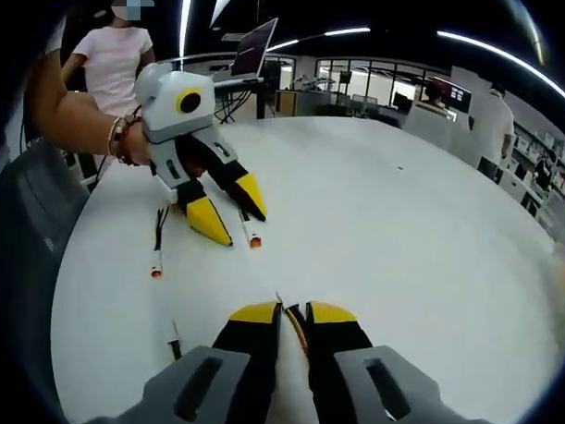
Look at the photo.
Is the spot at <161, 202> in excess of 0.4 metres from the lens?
No

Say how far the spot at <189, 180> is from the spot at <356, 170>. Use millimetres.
The distance is about 264 millimetres.

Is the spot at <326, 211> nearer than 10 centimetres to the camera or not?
No

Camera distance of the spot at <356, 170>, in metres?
About 0.32 metres.

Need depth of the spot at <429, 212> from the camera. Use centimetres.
It's about 23 centimetres away.

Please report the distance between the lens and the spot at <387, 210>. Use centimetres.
Maybe 22 centimetres.

